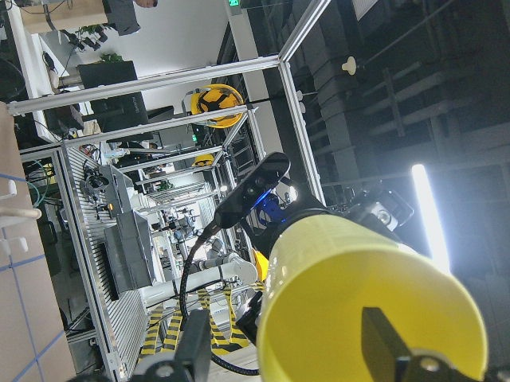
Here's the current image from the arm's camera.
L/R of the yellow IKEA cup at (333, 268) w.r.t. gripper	Right
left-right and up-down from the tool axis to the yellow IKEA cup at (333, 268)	Right: 23 mm, then up: 20 mm
